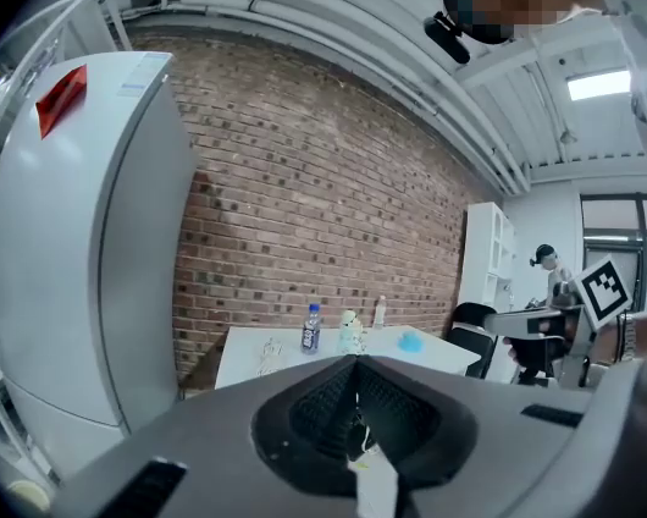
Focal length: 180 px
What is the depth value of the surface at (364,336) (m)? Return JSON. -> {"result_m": 0.973}
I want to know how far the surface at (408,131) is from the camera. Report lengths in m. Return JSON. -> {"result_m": 1.212}
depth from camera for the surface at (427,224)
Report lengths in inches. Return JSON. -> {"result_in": 51.2}
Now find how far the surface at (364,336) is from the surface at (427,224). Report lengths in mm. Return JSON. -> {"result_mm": 989}
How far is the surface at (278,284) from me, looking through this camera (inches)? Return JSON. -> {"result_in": 36.7}
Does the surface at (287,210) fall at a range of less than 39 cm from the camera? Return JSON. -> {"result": false}
